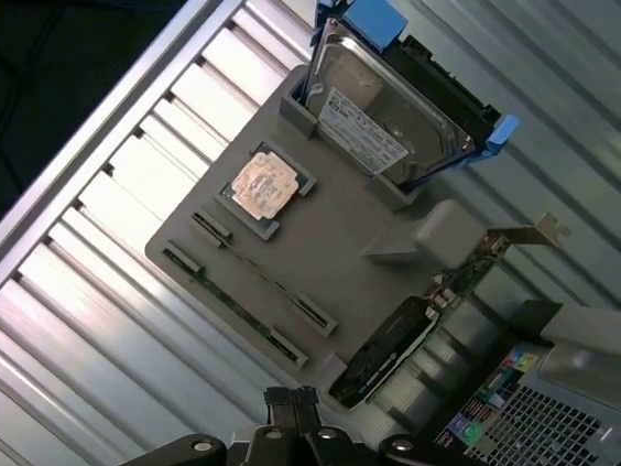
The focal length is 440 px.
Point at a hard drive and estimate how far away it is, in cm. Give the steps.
Position in the image: (392, 109)
Edges: (318, 44), (452, 161)
Size in the image = √((452 - 318)² + (161 - 44)²) = 178 px
Physical size ≈ 10.0 cm
Distance = focal length · physical size / size in the image = 440 · 10.0 / 178 = 24.7 cm
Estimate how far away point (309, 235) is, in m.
0.359
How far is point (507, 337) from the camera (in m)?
0.357
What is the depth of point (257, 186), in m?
0.345
